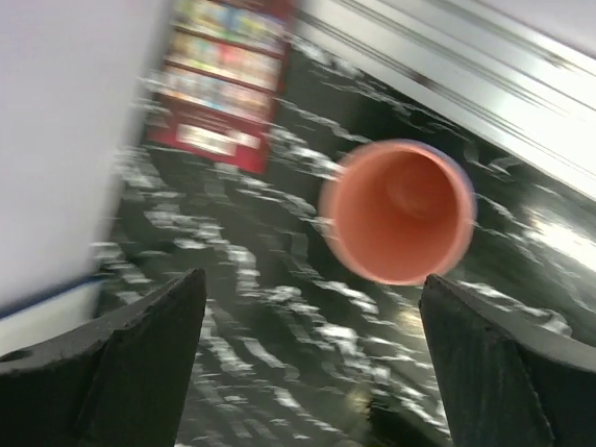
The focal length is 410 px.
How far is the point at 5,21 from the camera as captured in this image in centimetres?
34.4

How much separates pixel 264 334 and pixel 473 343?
42.7 centimetres

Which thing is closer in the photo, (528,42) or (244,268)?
(528,42)

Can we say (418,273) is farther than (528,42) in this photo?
No

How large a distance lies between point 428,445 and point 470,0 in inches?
17.72

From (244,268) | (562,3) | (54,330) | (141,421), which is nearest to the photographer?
(141,421)

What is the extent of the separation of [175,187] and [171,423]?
1.379 ft

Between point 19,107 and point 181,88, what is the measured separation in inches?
6.14

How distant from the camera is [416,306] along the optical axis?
41.6cm

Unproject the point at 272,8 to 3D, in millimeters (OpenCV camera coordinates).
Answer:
(-25, -212, 405)

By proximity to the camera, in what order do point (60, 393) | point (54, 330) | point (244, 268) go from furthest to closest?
point (54, 330), point (244, 268), point (60, 393)

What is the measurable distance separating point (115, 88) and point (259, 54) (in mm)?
180

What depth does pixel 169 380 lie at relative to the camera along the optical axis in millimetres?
115

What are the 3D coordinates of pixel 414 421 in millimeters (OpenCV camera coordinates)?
(130, 221, 445)

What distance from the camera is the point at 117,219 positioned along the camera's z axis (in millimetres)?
558

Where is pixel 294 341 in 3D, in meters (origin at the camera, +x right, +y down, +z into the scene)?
(-0.004, 0.141, 0.486)

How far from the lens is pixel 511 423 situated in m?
0.079

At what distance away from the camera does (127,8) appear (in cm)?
43.1

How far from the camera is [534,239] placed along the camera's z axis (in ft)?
1.176

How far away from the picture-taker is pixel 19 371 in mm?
66

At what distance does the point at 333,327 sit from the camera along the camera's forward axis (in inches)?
18.13

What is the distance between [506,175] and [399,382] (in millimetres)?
247
